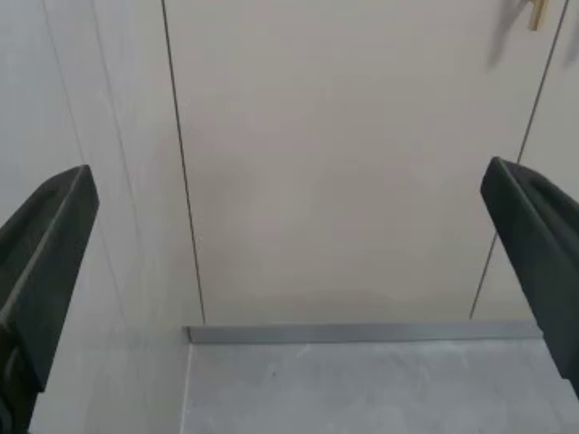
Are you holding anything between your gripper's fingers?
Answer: No, there is nothing between the fingers.
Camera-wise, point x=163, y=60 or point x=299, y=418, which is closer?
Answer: point x=163, y=60
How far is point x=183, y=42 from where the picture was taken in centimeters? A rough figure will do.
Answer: 46
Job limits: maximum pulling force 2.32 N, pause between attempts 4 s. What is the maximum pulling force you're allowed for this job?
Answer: 2.32 N
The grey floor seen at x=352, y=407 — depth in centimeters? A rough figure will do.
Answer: 80
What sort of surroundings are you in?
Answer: You are indoors, facing pale flat panels above a grey floor.
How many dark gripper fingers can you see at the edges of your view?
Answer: You can see two dark gripper fingers.
